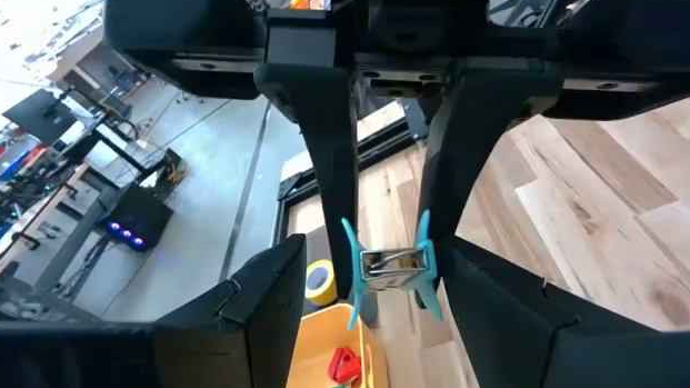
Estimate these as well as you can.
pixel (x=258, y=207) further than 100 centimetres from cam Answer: yes
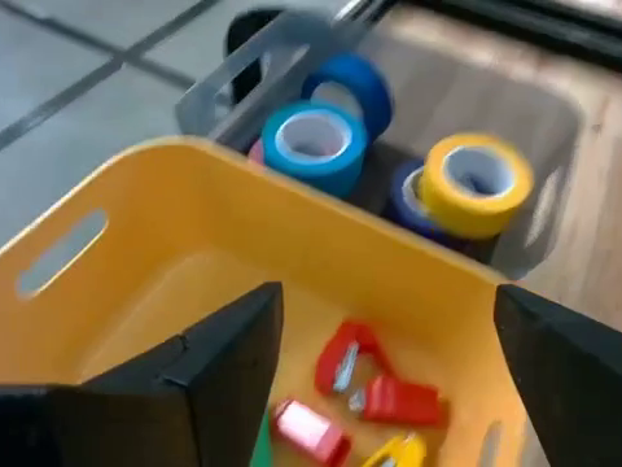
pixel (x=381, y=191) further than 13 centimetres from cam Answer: yes
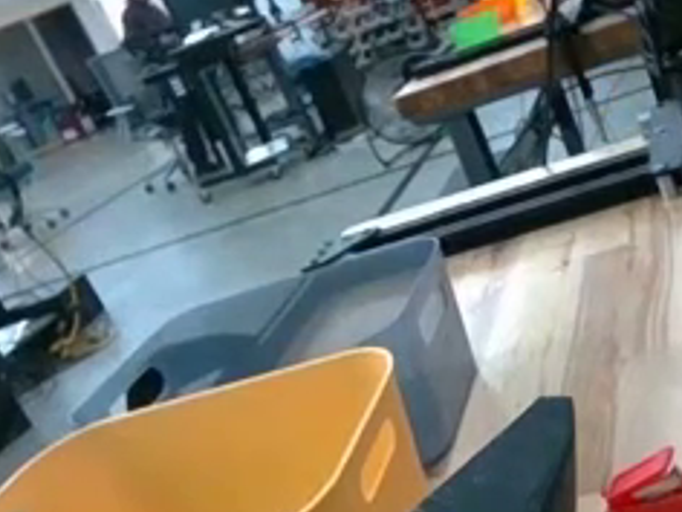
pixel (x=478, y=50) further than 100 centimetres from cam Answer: yes
